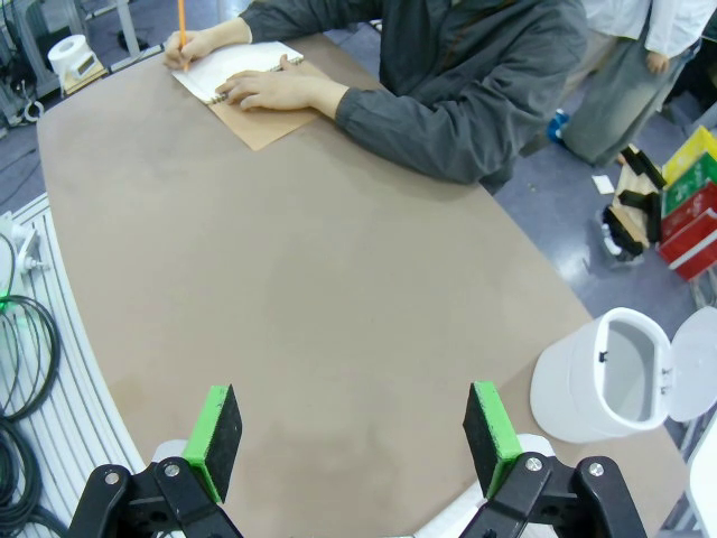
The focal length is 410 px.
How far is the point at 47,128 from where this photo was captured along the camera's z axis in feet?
1.823

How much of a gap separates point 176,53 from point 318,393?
613mm

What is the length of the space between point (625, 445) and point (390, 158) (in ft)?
1.783

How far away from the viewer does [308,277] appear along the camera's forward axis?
0.501m

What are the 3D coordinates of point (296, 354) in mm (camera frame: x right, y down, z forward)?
(-71, 87, 458)

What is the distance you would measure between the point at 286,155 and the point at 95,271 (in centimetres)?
32.0

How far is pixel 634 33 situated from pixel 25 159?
2891 mm

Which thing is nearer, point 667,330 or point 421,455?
point 421,455

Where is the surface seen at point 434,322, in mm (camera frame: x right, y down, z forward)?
(93, 53, 495)

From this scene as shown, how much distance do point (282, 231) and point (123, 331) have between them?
0.795ft

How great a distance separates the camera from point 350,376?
456 millimetres

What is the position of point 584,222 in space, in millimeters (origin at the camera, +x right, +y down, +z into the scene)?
(1119, -281, 1789)

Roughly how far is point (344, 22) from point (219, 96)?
0.326 metres

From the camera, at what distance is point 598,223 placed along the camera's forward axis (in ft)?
5.916

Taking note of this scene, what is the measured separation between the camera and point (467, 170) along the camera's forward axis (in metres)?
0.556

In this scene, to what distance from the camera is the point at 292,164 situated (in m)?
0.571

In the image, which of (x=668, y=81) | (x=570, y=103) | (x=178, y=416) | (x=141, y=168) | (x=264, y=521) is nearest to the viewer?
(x=264, y=521)

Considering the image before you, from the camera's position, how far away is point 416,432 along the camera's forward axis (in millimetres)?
436

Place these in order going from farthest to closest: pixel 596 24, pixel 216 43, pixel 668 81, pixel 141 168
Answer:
pixel 668 81
pixel 596 24
pixel 216 43
pixel 141 168

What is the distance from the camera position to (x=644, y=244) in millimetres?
1612

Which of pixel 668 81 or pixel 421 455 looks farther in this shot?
pixel 668 81

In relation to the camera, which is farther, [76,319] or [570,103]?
[570,103]

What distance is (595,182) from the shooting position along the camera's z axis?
193.4 cm
